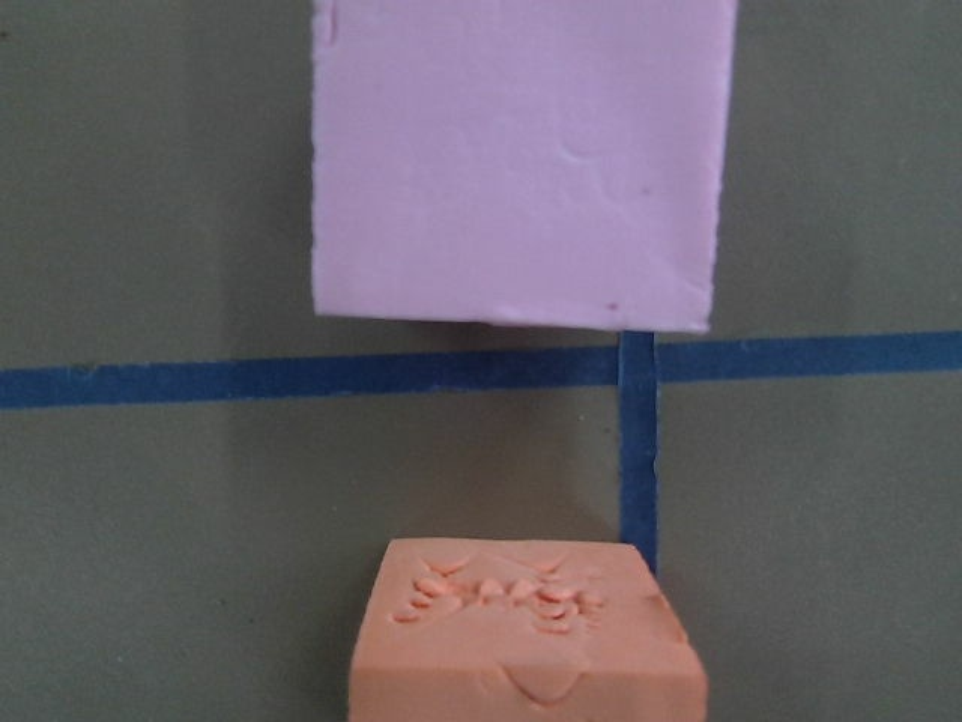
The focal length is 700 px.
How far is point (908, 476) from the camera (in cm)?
17.7
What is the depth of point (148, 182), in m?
0.162
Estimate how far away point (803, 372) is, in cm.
17.2
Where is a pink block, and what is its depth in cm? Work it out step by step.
Position in the image: (519, 154)
Endpoints: (314, 160), (721, 165)
Apparent size = √((721 - 314)² + (165 - 160)²) = 407 px
Actual size ≈ 6.2 cm
Distance from the camera = focal length · actual size / apparent size = 700 · 6.2 / 407 = 10.7 cm
